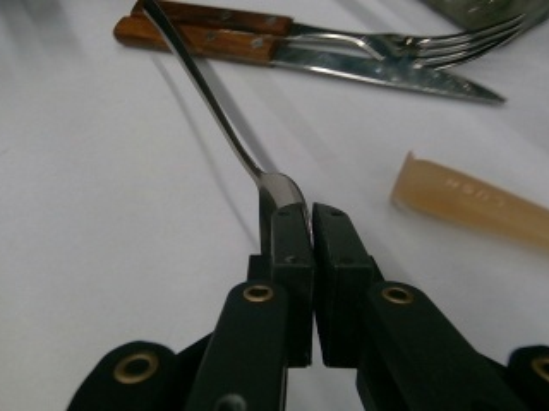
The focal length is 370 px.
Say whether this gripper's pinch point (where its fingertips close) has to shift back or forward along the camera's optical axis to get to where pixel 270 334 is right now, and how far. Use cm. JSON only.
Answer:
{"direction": "back", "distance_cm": 5.4}

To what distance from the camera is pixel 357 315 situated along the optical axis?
7.5 cm

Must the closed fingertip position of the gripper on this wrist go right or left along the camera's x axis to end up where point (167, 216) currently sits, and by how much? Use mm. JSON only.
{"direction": "left", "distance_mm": 53}

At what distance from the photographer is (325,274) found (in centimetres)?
7.9

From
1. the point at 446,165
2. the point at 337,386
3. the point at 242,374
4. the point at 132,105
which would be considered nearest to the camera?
the point at 242,374

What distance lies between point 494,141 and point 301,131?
0.08 metres

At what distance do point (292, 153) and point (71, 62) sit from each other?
6.00 inches

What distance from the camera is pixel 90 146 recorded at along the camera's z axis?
185mm

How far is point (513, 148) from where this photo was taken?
152 millimetres

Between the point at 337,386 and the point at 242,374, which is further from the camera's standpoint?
the point at 337,386

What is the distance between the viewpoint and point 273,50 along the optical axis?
0.19 m

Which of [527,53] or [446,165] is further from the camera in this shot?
[527,53]

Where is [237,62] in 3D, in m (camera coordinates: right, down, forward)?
(-0.020, -0.076, 0.197)

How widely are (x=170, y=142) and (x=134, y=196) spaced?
0.03 meters

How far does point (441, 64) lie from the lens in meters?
0.17

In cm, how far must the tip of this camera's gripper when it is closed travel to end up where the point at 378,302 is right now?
4.8

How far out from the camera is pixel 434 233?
14.0 cm

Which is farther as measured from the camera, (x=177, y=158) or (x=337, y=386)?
(x=177, y=158)

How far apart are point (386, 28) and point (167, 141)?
127 mm

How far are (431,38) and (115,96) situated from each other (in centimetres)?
16.4

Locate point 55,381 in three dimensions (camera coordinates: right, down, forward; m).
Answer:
(-0.079, 0.064, 0.133)

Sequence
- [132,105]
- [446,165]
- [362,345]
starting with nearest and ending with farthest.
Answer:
[362,345] < [446,165] < [132,105]

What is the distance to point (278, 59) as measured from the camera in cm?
18.5

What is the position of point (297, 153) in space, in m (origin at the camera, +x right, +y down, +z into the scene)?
(0.010, -0.023, 0.165)

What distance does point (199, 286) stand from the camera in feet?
0.47

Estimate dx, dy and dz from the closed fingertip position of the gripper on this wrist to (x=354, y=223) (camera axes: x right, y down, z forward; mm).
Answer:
(24, 0, 33)

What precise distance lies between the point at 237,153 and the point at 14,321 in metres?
0.11
